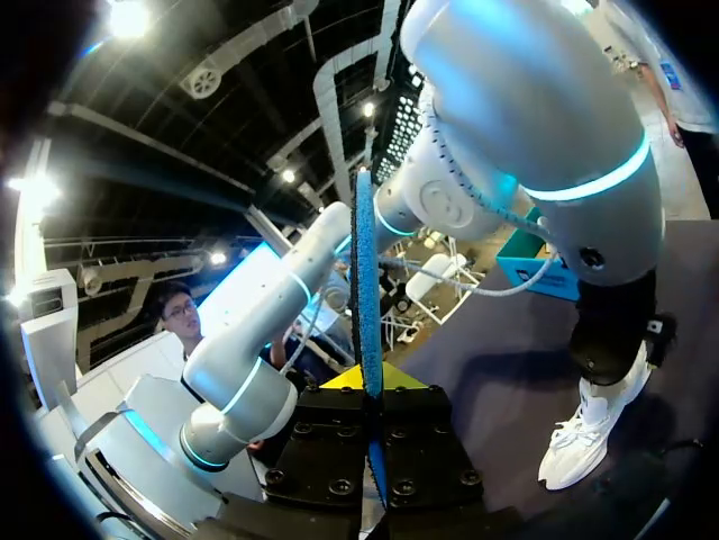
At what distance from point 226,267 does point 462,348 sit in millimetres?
6741

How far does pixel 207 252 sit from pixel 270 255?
5152 mm

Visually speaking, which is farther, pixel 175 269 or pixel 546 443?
pixel 175 269

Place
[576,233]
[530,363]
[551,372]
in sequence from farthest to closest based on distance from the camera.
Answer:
[530,363], [551,372], [576,233]

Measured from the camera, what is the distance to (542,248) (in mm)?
728

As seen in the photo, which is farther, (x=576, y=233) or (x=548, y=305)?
(x=548, y=305)

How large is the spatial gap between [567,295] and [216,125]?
4763 millimetres

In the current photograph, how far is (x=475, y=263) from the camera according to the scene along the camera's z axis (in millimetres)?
3007

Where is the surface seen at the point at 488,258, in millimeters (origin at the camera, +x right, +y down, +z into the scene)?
(1467, -241, 2835)

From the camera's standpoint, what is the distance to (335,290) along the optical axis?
313.5 centimetres

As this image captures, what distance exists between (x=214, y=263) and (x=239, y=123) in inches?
158.06

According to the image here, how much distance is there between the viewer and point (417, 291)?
5.586 ft

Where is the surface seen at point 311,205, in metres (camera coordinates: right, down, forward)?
(-2.012, -2.250, 7.050)

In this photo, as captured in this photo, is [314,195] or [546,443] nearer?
[546,443]

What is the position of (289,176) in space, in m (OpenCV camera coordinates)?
(-2.319, -2.704, 5.663)

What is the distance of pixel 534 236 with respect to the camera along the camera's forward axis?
2.384 feet

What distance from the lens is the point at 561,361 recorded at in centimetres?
38.5

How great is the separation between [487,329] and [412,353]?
364 mm

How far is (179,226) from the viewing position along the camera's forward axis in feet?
12.840

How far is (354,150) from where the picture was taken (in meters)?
6.702

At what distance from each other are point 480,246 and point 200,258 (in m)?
6.585

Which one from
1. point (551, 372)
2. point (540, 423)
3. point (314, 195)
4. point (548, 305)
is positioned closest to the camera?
point (540, 423)

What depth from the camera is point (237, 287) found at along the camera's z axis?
5.422 ft
